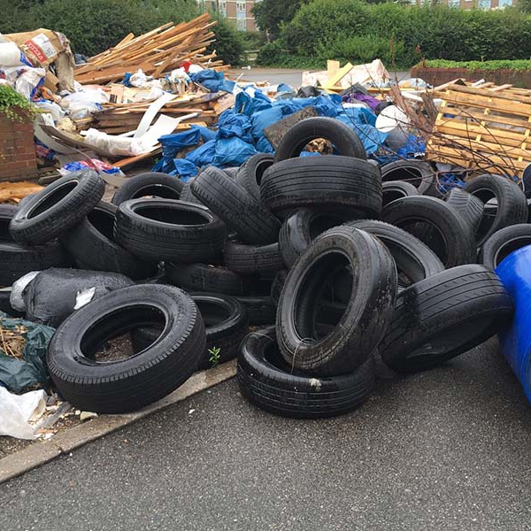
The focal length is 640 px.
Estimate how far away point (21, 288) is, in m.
4.844
